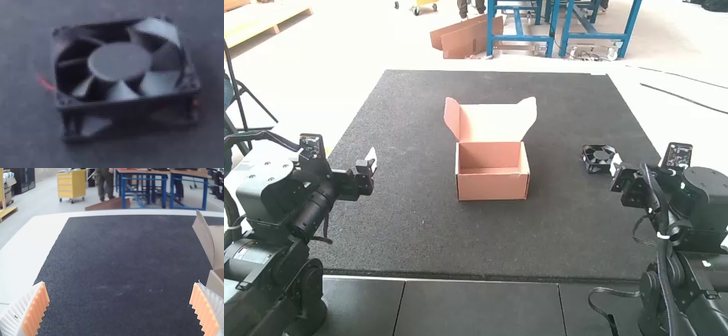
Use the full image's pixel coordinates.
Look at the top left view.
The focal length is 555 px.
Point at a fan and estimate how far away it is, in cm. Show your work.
Position in the image: (125, 75)
Edge pixels: (55, 85), (192, 69)
Span in pixels = √((192 - 55)² + (85 - 69)²) = 138 px
Real span ≈ 9.2 cm
Depth = focal length · real span / span in pixels = 555 · 9.2 / 138 = 37.0 cm
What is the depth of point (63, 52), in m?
0.40
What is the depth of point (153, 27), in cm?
41.2
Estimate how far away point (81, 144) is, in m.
0.35
